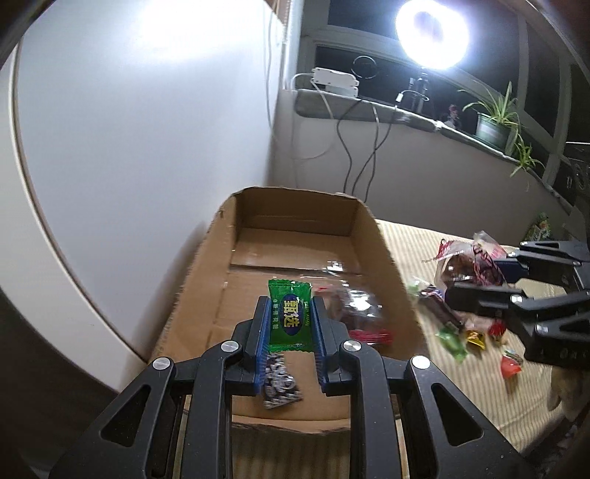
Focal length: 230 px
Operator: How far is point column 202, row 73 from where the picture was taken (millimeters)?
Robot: 170 mm
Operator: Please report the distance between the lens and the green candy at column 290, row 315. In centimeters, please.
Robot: 11.5 cm
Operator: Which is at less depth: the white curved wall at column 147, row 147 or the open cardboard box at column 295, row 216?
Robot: The white curved wall
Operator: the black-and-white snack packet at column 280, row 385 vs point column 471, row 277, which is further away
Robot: The black-and-white snack packet at column 280, row 385
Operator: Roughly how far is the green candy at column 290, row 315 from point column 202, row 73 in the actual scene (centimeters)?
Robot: 23.7 cm
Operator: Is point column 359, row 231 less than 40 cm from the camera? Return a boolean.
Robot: True
